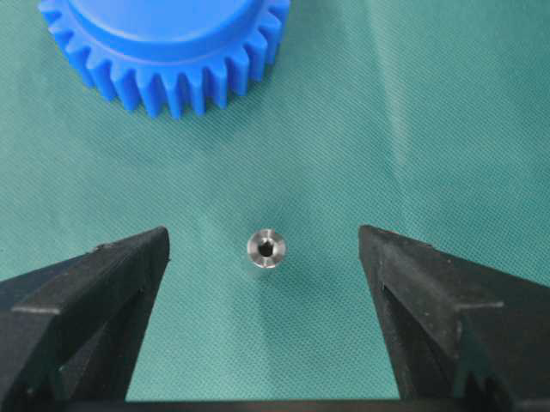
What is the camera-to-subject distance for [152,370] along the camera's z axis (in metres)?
0.19

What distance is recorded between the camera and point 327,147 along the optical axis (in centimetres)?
21.4

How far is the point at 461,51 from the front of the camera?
0.23 metres

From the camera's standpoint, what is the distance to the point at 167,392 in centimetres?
18.9

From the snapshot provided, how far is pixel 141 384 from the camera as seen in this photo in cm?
19.0
